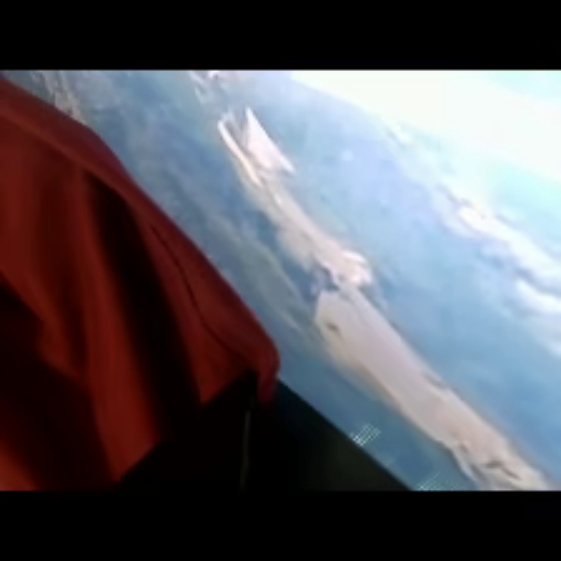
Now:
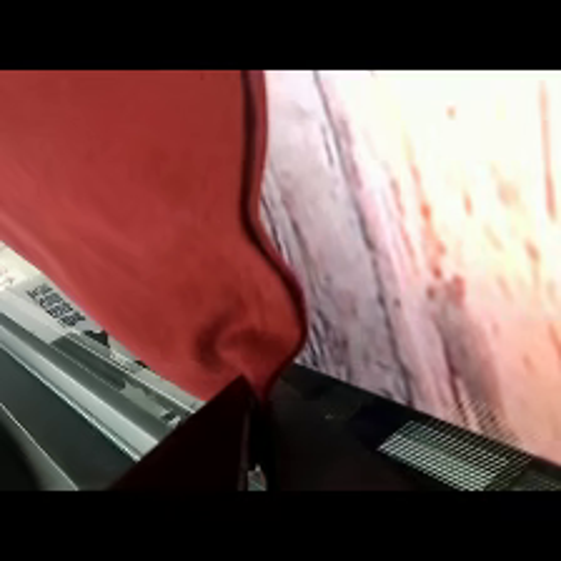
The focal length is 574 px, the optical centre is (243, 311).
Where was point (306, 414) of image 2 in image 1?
on the gripper
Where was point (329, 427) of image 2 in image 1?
on the gripper
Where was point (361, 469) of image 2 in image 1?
on the gripper
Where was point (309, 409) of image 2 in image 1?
on the gripper
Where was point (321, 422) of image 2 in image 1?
on the gripper
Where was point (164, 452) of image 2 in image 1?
on the gripper
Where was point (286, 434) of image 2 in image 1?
on the gripper
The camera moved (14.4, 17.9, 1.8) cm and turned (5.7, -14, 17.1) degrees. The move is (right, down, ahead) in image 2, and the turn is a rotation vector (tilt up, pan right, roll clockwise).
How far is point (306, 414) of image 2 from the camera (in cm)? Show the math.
Match in image 1: it moves with the camera, so can't triangulate
Estimated depth ≈ 13.4 cm
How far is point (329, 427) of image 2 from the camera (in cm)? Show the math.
Match in image 1: it moves with the camera, so can't triangulate
Estimated depth ≈ 12.7 cm
